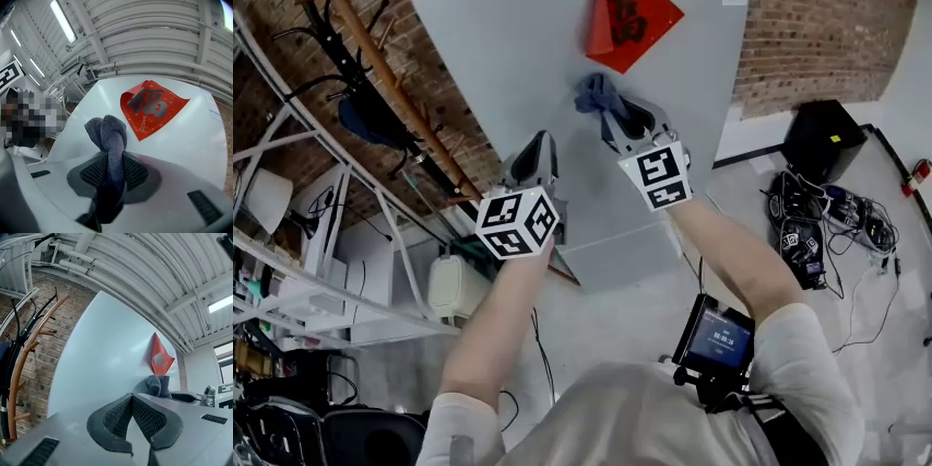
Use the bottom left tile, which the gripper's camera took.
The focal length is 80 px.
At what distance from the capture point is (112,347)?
0.578 ft

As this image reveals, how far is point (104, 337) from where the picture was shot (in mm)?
174

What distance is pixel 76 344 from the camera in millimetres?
141

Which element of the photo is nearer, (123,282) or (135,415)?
(135,415)

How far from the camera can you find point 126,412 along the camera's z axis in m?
0.081

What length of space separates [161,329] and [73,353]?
178.9 centimetres

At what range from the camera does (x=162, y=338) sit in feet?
1.086

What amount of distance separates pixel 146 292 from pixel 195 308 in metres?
1.187

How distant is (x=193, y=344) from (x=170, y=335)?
1415 millimetres

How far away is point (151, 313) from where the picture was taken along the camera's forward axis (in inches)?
49.00

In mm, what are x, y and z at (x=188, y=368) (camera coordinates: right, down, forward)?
(2468, 631, 1967)

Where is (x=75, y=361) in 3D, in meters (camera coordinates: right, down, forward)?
(-0.070, 0.019, 0.130)

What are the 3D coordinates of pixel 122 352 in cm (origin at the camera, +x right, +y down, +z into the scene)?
(1.4, 0.8, 18.4)

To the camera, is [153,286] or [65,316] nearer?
[65,316]

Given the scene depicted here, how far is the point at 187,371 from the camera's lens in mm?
1956

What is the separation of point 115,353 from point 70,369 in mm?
94

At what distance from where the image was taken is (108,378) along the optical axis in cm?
14.6

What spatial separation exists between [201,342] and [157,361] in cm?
307.4

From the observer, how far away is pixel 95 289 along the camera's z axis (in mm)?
1110

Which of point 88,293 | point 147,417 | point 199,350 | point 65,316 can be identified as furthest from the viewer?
point 199,350

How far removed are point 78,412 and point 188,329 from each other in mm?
2746

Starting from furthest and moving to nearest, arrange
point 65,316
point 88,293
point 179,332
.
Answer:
point 179,332 → point 88,293 → point 65,316

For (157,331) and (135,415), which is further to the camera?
(157,331)
